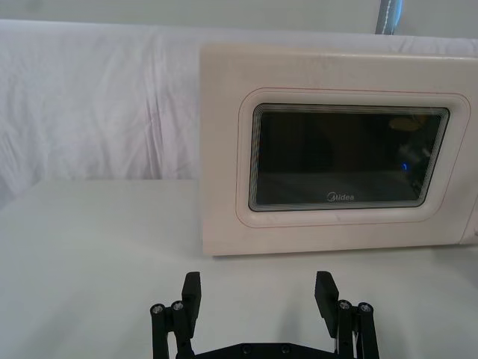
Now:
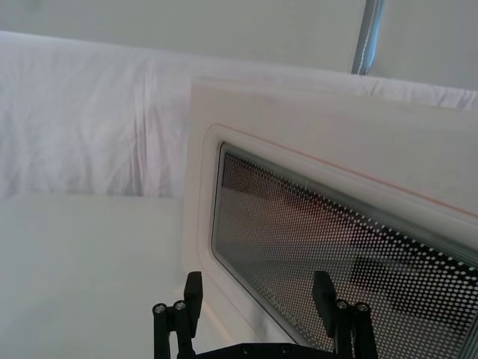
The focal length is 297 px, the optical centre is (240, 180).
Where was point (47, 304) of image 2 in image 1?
[69, 290]
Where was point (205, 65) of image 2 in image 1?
[215, 37]
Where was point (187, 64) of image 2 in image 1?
[197, 38]
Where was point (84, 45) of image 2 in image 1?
[89, 27]
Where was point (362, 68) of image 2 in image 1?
[387, 28]
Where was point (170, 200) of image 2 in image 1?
[188, 181]
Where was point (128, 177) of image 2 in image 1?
[146, 161]
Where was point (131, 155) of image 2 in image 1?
[147, 138]
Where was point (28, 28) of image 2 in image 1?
[37, 15]
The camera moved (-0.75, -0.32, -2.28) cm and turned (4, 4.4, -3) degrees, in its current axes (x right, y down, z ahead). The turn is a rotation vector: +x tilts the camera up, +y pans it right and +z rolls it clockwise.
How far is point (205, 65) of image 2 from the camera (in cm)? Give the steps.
Match in image 1: (215, 37)
Lens distortion: small
With the camera's turn undone = (215, 37) rotated by (-4, -4.4, 3) degrees = (200, 59)
Disparity in y = 59 − 65 = -6 px, too small to triangulate
Depth ≈ 64.6 cm
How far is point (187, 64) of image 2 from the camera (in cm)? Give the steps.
Match in image 1: (197, 38)
Lens distortion: small
With the camera's turn undone = (197, 38) rotated by (-4, -4.4, 3) degrees = (182, 58)
Disparity in y = 58 − 64 = -6 px, too small to triangulate
Depth ≈ 63.9 cm
